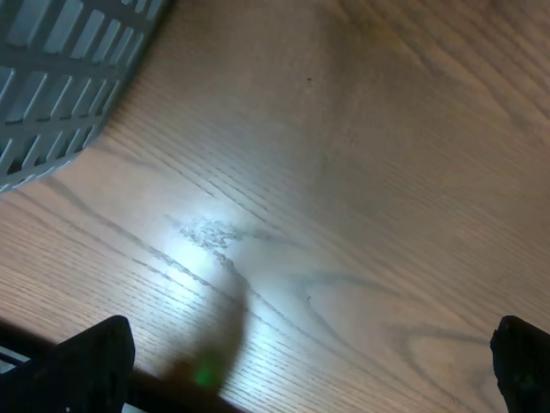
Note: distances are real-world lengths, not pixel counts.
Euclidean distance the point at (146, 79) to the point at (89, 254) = 16.3 centimeters.
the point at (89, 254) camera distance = 35.1 centimeters.
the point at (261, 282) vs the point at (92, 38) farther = The point at (261, 282).
